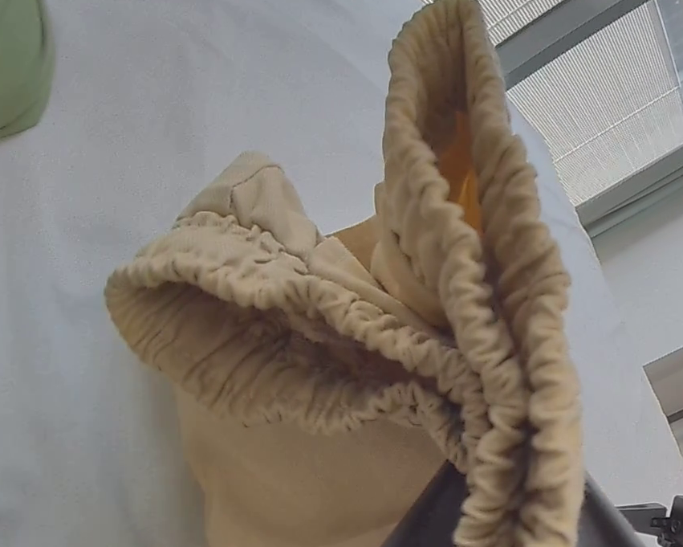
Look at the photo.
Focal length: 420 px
> How far is the point at column 309, row 141 located from the point at column 348, row 165?
A) 16.3 cm B) 8.5 cm C) 4.5 cm
C)
> how far between the point at column 534, row 87 and the point at column 290, row 130
A) 137.6 cm B) 234.2 cm
A)
> Guess how far the point at column 348, row 165 is from the lens.
A) 58.9 cm B) 37.8 cm
B)
> How far is the point at column 154, row 135 from where the picture was taken?
A) 10.2 cm B) 15.9 cm C) 24.7 cm
C)
> Can you estimate how far the point at column 663, row 238 is from the point at column 154, row 135?
A) 213.7 cm B) 100.0 cm C) 146.2 cm
A)
